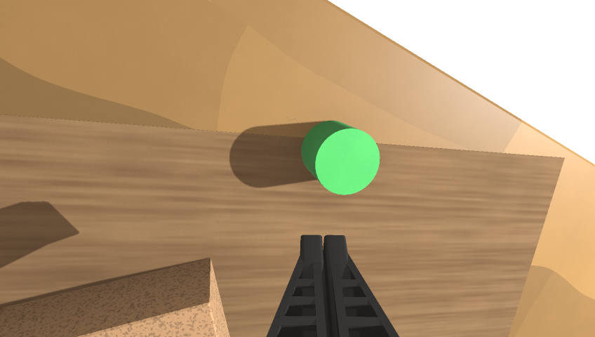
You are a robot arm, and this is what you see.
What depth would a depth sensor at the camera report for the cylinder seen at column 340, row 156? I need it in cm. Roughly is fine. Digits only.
16
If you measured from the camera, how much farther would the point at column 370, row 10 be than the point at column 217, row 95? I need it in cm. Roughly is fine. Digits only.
64
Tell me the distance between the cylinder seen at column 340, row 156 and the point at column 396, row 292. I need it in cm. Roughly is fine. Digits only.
12
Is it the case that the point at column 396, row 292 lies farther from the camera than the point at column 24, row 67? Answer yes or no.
Yes
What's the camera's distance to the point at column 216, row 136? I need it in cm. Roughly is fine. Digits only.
17
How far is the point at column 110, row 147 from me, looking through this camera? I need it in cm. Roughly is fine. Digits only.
16
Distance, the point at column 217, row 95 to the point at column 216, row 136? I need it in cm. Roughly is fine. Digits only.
2
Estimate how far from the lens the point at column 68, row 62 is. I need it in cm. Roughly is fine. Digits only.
15
